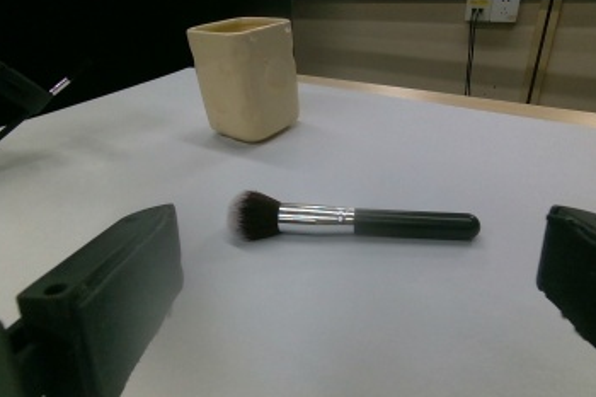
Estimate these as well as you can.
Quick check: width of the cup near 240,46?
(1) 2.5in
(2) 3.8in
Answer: 2
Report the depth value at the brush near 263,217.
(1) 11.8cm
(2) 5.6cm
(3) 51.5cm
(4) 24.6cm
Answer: 4
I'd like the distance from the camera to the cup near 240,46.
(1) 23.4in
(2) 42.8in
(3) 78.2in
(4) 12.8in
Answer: 4
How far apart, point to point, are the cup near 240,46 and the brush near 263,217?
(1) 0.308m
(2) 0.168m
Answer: 2
